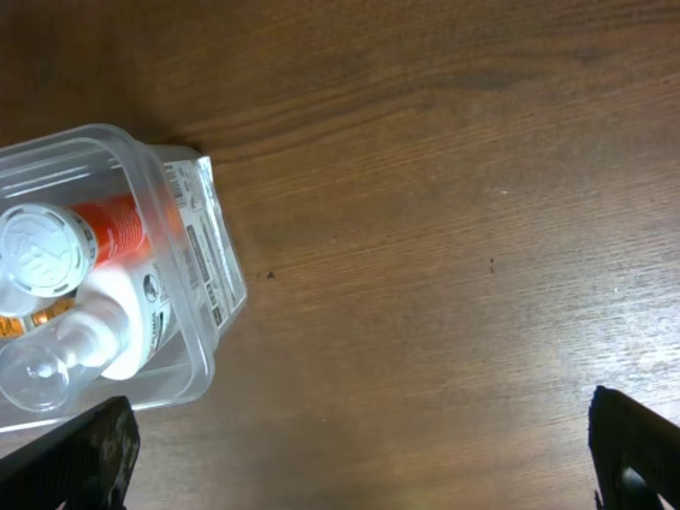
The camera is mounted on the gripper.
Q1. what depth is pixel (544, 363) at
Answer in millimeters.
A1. Approximately 298mm.

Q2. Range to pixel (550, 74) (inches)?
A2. Approximately 10.0in.

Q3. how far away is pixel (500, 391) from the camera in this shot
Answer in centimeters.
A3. Approximately 30.7cm.

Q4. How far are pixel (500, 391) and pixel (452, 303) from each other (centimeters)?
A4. Approximately 7.1cm.

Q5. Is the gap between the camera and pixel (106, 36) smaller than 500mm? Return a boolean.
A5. True

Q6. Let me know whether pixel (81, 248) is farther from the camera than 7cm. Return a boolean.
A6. True

